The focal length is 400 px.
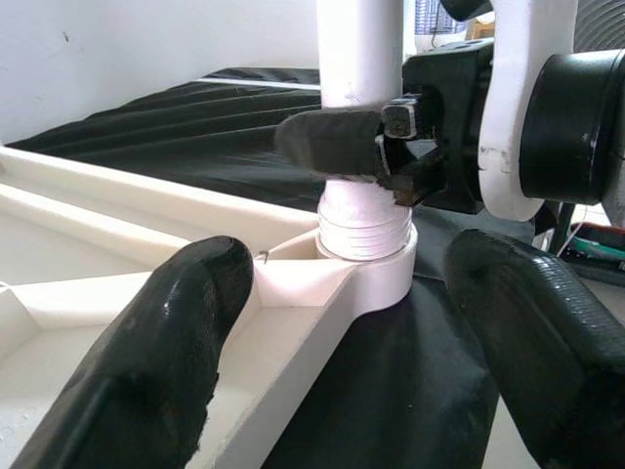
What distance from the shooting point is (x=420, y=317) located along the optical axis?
0.773 feet

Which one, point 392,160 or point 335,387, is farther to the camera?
point 335,387

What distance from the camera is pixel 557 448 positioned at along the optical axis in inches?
2.54

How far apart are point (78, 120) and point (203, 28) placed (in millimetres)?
341

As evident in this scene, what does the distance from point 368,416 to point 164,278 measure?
0.148 meters

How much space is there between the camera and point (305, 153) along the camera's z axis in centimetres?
16.8

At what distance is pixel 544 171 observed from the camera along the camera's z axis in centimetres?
11.7

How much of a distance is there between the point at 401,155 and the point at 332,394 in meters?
0.124

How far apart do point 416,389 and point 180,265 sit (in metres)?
0.158

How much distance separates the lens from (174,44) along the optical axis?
849mm

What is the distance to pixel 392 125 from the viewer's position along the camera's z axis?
0.133 m

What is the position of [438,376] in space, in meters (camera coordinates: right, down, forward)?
(0.060, 0.073, 0.201)

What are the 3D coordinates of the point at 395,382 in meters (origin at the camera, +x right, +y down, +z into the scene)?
(0.039, 0.075, 0.201)

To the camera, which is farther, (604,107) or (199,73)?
(199,73)

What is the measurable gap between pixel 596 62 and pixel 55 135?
746 millimetres

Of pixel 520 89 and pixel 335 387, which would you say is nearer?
pixel 520 89

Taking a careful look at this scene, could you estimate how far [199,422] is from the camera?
0.071 m

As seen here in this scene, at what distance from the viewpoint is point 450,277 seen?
98 millimetres

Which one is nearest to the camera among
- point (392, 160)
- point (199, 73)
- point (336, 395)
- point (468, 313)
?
point (468, 313)

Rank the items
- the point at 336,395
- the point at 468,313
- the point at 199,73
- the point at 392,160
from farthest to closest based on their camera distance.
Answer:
1. the point at 199,73
2. the point at 336,395
3. the point at 392,160
4. the point at 468,313

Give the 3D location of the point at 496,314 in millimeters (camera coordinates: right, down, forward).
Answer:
(34, 16, 77)

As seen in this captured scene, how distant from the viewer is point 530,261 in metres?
0.072
